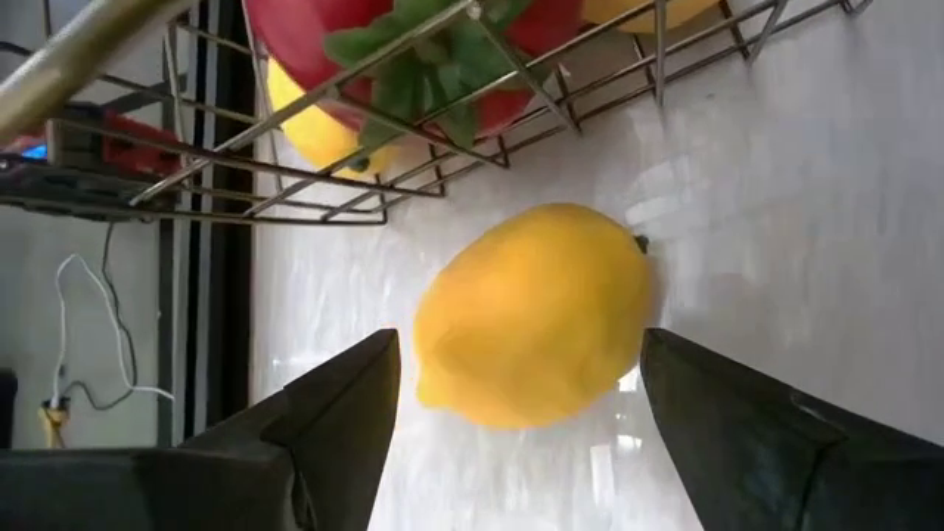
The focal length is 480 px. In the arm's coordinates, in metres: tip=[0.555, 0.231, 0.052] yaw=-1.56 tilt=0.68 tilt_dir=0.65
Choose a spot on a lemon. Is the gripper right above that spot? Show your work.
Lemon: pixel (534, 313)
Going straight down, the gripper lands at: (520, 353)
Gap right in the image ≈ 0.004 m
Gap up in the image ≈ 0.009 m
Image right, in the arm's axes = (cos(yaw), sin(yaw)) = (cos(-1.56), sin(-1.56)) = (0.011, -1.000)
Image up, in the arm's axes = (-sin(yaw), cos(yaw)) = (1.000, 0.011)
Move = gap right · image right + gap up · image up = 0.004 · (0.011, -1.000) + 0.009 · (1.000, 0.011) = (0.009, -0.004) m
New position = tip + move = (0.555, 0.231) + (0.009, -0.004) = (0.564, 0.227) m
Length of the move = √(0.009² + (-0.004)²) = 0.010 m
Lined up (within 0.02 m)? 0.010 < 0.02, so yes
